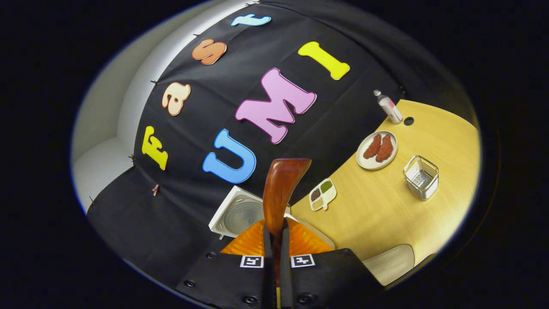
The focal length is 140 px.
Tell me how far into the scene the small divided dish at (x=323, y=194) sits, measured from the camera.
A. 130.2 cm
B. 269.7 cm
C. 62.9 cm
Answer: C
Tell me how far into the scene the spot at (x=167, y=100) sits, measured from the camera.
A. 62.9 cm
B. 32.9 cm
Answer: A
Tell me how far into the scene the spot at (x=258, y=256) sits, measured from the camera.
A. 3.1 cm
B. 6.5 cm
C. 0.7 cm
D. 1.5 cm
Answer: B
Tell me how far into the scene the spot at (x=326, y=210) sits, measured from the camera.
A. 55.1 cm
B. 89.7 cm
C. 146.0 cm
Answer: A
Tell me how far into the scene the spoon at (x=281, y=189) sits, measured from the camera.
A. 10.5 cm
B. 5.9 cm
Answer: A
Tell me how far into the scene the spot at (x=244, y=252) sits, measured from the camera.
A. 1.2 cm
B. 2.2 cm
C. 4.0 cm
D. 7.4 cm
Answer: D
